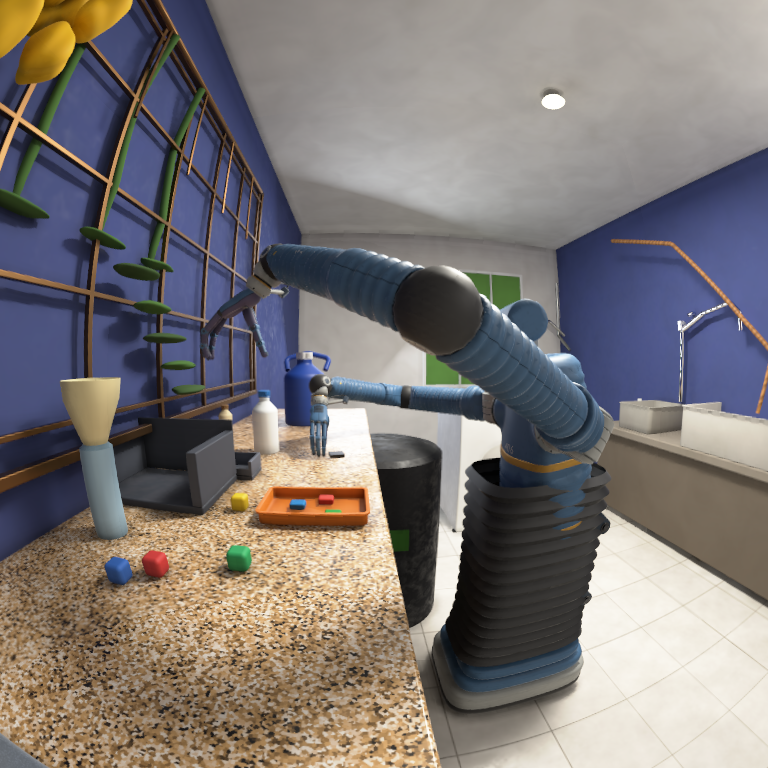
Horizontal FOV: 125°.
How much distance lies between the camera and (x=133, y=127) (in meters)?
0.575

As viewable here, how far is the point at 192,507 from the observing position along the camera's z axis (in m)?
0.643

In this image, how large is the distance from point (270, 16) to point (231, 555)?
1843 millimetres

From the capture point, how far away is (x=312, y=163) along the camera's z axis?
221.4 cm

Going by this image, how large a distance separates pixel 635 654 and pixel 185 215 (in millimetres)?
2557

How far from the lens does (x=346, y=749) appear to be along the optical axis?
184 millimetres

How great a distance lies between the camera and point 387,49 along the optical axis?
1111 millimetres

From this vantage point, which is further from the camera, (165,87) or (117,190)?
(165,87)

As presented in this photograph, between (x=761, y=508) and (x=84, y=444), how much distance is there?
8.625ft

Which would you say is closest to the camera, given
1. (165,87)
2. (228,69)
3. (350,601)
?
(350,601)

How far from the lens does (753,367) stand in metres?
1.415

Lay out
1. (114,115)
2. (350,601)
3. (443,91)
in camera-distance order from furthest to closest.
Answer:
(443,91) > (114,115) > (350,601)

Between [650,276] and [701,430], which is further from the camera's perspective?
[650,276]

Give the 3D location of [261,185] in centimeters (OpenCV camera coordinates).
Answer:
(-80.8, -130.9, 197.8)

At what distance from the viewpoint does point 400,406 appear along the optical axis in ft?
5.268

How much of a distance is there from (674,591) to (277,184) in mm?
3848

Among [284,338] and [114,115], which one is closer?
[114,115]

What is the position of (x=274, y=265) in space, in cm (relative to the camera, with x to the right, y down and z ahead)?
(-22.5, -24.3, 67.3)

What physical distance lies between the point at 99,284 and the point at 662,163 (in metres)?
3.166

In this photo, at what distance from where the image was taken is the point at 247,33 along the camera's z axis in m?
0.909

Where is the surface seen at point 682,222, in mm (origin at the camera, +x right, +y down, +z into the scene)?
(2407, -1303, 1909)

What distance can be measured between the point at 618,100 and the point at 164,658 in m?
2.579

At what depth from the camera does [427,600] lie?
144.0 cm
